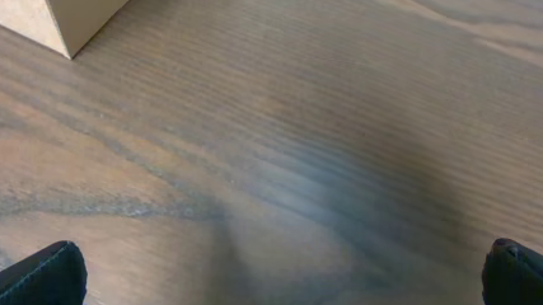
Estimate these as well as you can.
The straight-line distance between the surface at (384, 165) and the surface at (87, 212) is 15.0cm.
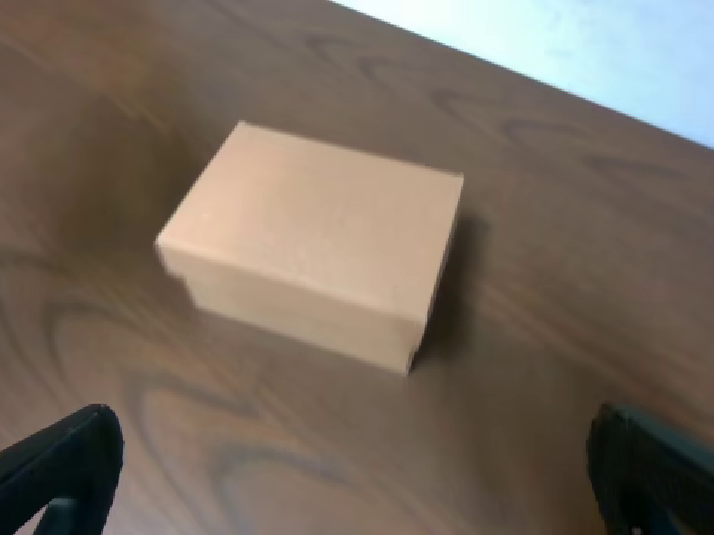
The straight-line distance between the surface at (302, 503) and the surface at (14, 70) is 65.0cm.
